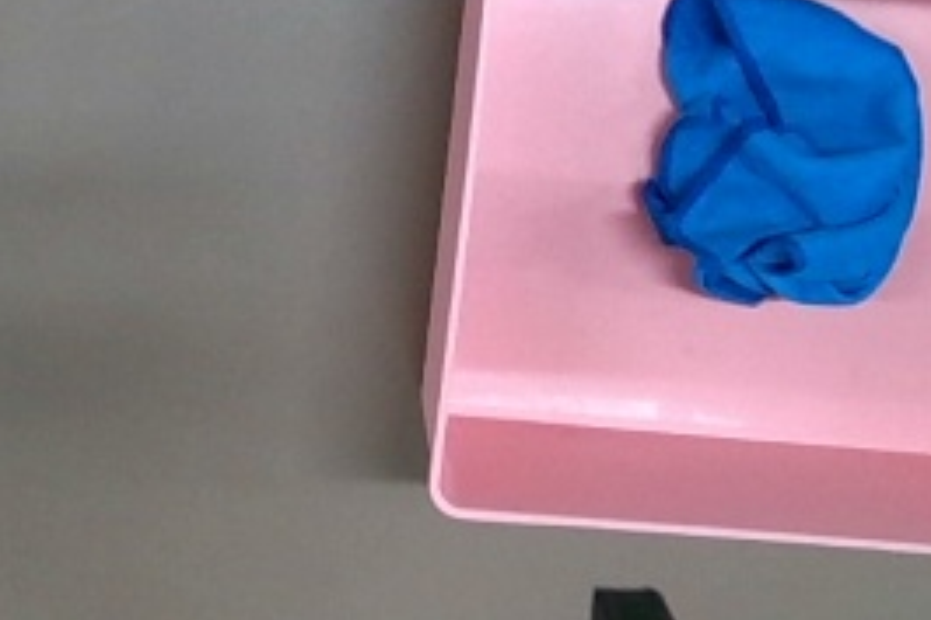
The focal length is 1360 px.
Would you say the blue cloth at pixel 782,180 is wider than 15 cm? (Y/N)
N.
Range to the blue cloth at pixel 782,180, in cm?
That's 59.0 cm.
